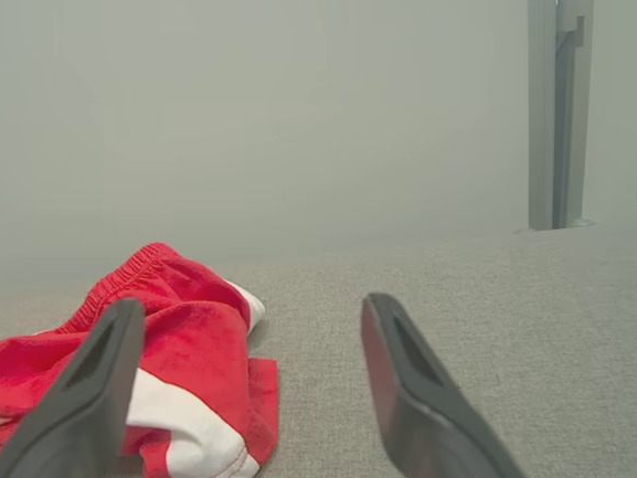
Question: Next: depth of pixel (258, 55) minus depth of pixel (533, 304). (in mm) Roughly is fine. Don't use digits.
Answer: three hundred forty-three millimetres

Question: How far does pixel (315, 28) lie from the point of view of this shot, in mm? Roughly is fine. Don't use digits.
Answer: six hundred ninety-seven millimetres

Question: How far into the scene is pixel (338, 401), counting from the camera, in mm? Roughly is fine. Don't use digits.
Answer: three hundred millimetres

